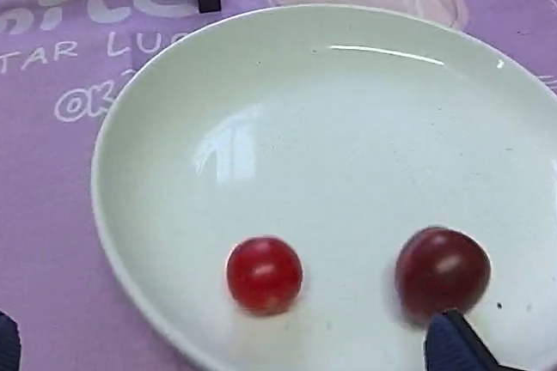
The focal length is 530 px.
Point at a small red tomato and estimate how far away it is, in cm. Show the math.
Location: (264, 273)
Opposite edges: (264, 237), (264, 315)
Size in the image = 315 - 237 = 78 px
Actual size ≈ 3.1 cm
Distance from the camera = focal length · actual size / size in the image = 530 · 3.1 / 78 = 21.1 cm
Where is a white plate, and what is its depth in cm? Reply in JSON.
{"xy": [331, 130], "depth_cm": 28.3}
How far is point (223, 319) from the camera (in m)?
0.207
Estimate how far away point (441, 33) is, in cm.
30.4
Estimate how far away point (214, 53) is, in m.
0.303
